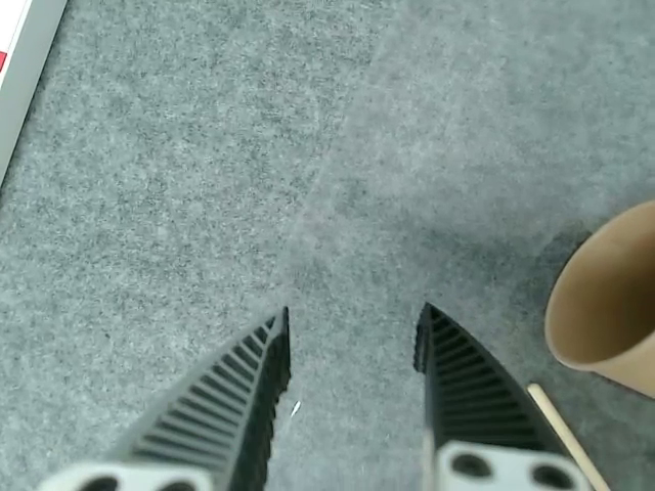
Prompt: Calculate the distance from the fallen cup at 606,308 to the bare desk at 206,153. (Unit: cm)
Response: ~20.2 cm

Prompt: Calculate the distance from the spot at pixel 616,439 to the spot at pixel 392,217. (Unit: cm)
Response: ~14.5 cm

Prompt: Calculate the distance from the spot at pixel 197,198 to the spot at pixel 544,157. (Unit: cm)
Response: ~17.1 cm

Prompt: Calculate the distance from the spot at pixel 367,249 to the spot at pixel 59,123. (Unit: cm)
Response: ~17.3 cm

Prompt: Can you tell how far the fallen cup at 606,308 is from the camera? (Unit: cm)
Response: ~20.7 cm

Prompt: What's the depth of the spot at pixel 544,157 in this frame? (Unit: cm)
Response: ~22.2 cm

